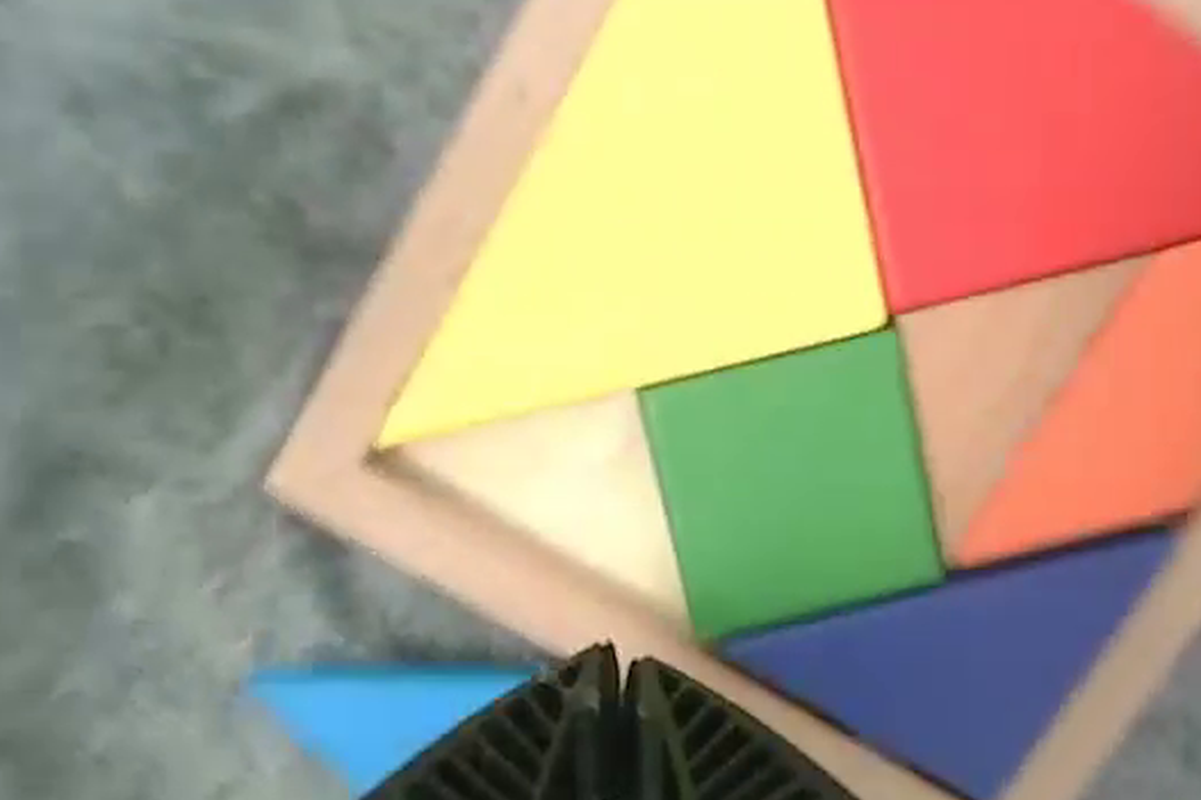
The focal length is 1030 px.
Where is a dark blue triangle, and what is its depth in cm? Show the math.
Position in the image: (946, 675)
Edges: (945, 583), (1004, 787)
Size in the image = √((1004 - 945)² + (787 - 583)²) = 212 px
True size ≈ 3.3 cm
Distance = focal length · true size / size in the image = 1030 · 3.3 / 212 = 16.0 cm
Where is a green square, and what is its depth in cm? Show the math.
Position in the image: (785, 456)
Edges: (766, 360), (826, 611)
Size in the image = √((826 - 766)² + (611 - 360)²) = 258 px
True size ≈ 3.8 cm
Distance = focal length · true size / size in the image = 1030 · 3.8 / 258 = 15.2 cm
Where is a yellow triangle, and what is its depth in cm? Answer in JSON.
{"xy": [680, 231], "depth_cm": 14.0}
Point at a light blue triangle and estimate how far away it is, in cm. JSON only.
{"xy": [361, 719], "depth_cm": 14.8}
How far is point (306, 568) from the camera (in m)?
0.150
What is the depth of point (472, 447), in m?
0.147
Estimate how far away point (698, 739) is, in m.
0.113
